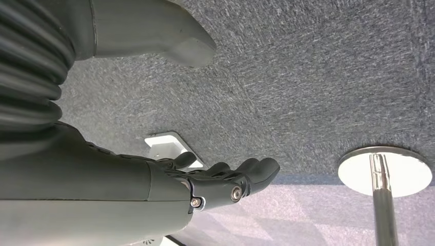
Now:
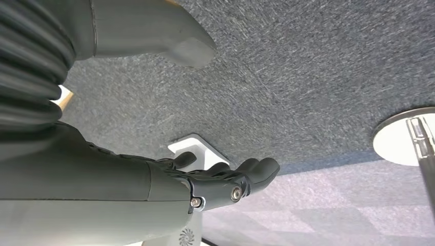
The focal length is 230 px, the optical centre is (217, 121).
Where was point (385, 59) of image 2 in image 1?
[361, 98]
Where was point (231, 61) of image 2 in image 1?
[222, 71]
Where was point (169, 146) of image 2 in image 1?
[146, 139]
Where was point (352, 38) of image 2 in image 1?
[336, 74]
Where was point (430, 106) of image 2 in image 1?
[390, 146]
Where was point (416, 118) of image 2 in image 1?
[378, 154]
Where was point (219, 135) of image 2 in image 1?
[198, 137]
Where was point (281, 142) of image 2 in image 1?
[256, 154]
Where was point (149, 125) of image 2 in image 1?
[129, 115]
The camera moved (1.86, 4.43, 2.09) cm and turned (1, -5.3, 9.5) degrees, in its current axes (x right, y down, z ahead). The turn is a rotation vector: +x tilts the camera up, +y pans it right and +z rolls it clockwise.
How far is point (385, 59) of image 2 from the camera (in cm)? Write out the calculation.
In image 1: (361, 98)
Lens distortion: small
Corrected for the turn = (361, 98) rotated by (-1, 5.3, -9.5) degrees = (386, 74)
Shift in y = 74 - 59 = 15 px
Pixels from centre = 74 - 121 = -47 px
Depth = (focal length · move down - pixels from centre · move ahead) / shift = (230 · 4.43 - (-47) · 2.09) / 15 = (1018.9 - (-98.23)) / 15 = 1117.13 / 15 = 74.5 cm
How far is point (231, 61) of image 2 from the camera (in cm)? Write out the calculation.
In image 1: (222, 71)
Lens distortion: small
Corrected for the turn = (222, 71) rotated by (-1, 5.3, -9.5) degrees = (235, 73)
Shift in y = 73 - 61 = 12 px
Pixels from centre = 73 - 121 = -48 px
Depth = (focal length · move down - pixels from centre · move ahead) / shift = (230 · 4.43 - (-48) · 2.09) / 12 = (1018.9 - (-100.32)) / 12 = 1119.22 / 12 = 93.3 cm
